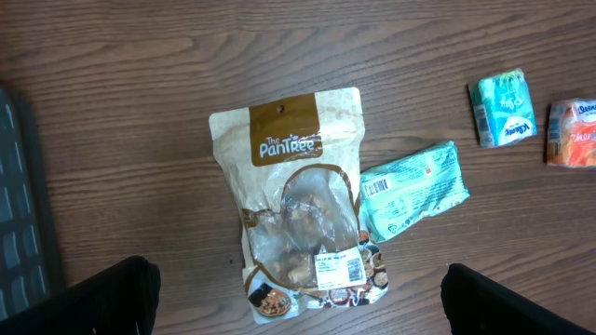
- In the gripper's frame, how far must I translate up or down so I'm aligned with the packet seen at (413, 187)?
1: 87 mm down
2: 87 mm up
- 1
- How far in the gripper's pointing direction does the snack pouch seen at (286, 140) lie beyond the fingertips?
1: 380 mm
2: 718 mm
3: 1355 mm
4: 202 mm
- 4
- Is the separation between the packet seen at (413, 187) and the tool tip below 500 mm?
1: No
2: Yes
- 2
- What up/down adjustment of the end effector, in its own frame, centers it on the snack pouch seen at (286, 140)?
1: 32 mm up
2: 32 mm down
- 2
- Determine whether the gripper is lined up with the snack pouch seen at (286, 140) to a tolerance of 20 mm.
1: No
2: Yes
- 1
